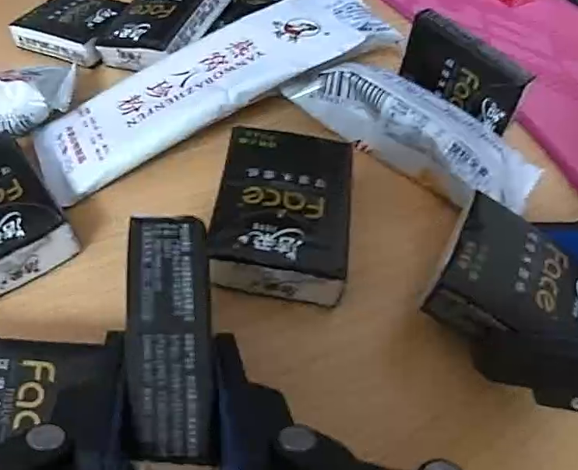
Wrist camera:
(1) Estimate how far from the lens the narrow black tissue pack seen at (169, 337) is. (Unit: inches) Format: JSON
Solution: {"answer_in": 4.0}
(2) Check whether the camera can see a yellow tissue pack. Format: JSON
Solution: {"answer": false}
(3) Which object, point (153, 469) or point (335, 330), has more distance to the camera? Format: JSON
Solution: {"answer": "point (335, 330)"}
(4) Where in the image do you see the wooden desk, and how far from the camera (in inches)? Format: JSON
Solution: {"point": [364, 392], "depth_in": 5.8}
